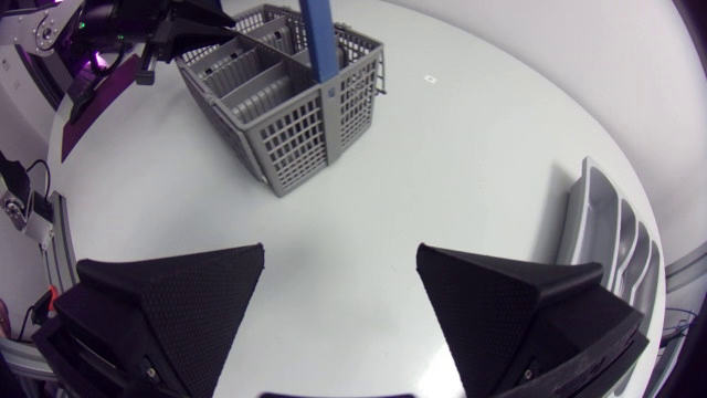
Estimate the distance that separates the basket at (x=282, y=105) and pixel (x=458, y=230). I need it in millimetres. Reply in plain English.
The straight-line distance between the basket at (x=282, y=105) and pixel (x=458, y=230) is 205 mm.
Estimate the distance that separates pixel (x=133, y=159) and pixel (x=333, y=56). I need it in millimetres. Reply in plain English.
The straight-line distance between pixel (x=133, y=159) and pixel (x=333, y=56) is 362 mm.
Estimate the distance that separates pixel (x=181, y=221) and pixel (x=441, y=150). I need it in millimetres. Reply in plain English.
The straight-line distance between pixel (x=181, y=221) and pixel (x=441, y=150) is 321 mm.
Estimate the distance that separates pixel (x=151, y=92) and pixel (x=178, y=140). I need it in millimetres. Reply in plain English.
The straight-line distance between pixel (x=151, y=92) and pixel (x=178, y=140) is 213 mm.
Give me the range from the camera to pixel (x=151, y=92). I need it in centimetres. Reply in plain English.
Pixel (x=151, y=92) has a depth from the camera of 38.1 cm.
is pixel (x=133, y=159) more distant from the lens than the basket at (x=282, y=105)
yes
